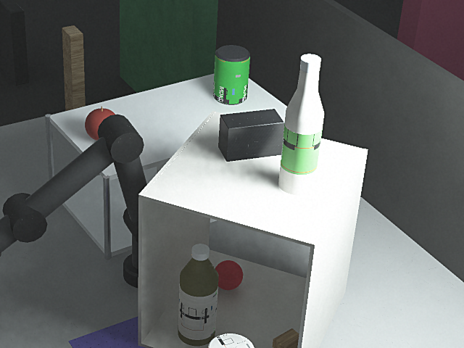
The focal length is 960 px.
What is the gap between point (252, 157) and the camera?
1.64 m

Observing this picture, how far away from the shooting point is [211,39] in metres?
3.37

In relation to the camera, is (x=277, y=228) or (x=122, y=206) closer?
(x=277, y=228)

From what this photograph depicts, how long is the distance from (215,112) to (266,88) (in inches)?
24.93

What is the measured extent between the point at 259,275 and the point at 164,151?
309 millimetres

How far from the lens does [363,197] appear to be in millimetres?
2137

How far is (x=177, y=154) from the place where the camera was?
163.8cm

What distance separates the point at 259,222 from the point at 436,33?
1.99m

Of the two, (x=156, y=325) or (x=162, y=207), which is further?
(x=156, y=325)

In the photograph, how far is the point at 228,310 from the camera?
179.1cm

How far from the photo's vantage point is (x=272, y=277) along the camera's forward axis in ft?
6.17

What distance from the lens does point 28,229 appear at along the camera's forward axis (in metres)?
1.66

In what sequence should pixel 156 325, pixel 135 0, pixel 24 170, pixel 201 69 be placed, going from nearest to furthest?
pixel 156 325 < pixel 24 170 < pixel 201 69 < pixel 135 0

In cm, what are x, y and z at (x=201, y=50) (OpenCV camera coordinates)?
(-10.8, -43.3, 337.1)

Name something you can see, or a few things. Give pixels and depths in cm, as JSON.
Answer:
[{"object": "ball", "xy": [229, 275], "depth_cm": 180.5}]

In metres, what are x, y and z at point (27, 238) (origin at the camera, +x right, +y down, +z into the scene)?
(-0.355, 0.112, 1.673)

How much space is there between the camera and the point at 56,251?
1.92 m

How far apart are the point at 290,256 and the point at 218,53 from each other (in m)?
0.45
